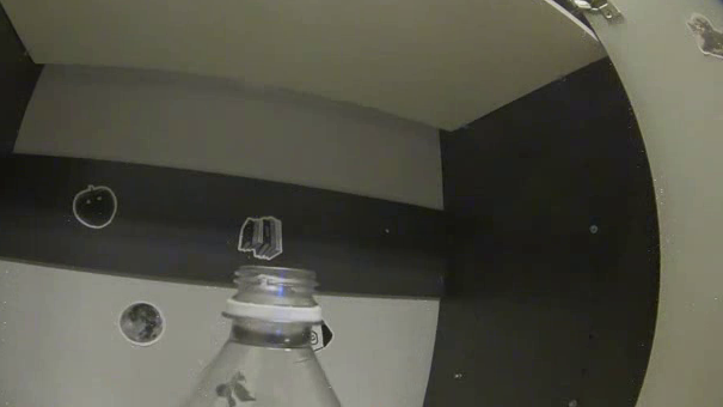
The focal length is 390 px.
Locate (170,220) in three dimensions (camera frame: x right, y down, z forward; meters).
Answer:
(-0.167, 0.015, 0.310)

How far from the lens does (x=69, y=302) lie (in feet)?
0.829

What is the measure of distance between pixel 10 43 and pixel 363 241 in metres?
0.405

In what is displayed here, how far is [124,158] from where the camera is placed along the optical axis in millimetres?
302

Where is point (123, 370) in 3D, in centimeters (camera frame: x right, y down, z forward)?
(-20.3, 16.6, 26.3)

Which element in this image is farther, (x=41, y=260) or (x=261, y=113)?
(x=261, y=113)

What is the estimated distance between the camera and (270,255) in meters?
0.348

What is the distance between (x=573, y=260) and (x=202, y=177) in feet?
1.103

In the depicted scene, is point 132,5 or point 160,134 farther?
point 160,134

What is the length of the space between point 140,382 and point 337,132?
1.129 feet

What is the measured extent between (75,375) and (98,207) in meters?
0.178

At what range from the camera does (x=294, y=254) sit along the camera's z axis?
14.14 inches

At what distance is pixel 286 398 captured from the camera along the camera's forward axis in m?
0.092

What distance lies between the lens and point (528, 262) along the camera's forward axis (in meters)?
0.333

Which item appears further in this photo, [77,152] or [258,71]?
[258,71]

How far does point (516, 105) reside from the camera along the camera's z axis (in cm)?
37.4

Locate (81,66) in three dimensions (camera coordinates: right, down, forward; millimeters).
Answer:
(-264, -172, 294)

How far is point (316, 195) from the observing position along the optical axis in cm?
38.1

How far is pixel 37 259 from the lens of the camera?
0.245 meters

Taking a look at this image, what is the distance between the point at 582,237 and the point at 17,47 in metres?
0.516

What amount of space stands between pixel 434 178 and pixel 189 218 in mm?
285
